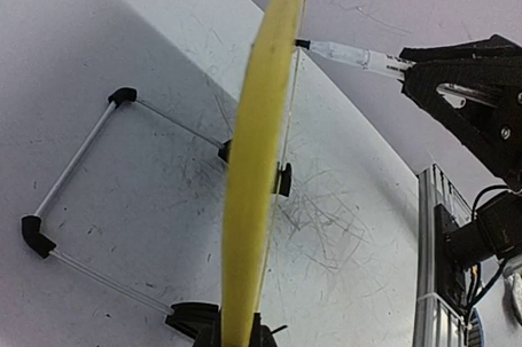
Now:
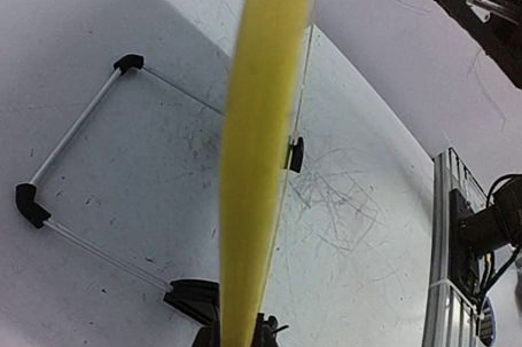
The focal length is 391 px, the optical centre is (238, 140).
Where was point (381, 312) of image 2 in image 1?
[370, 326]
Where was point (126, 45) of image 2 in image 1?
[120, 76]
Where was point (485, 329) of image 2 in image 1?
[474, 339]
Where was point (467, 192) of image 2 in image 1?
[452, 207]
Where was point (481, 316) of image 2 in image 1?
[469, 327]
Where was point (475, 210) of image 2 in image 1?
[460, 223]
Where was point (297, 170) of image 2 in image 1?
[286, 194]
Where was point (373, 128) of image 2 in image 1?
[358, 149]
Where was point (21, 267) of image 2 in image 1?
[29, 295]
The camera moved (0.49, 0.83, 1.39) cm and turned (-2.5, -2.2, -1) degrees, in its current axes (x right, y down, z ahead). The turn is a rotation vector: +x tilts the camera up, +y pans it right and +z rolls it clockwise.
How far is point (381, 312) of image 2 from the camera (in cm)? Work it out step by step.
In image 1: (370, 326)
Lens distortion: too large to triangulate
Depth ≈ 32.4 cm
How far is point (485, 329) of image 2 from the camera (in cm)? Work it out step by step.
In image 1: (474, 339)
Lens distortion: too large to triangulate
Depth ≈ 40.9 cm
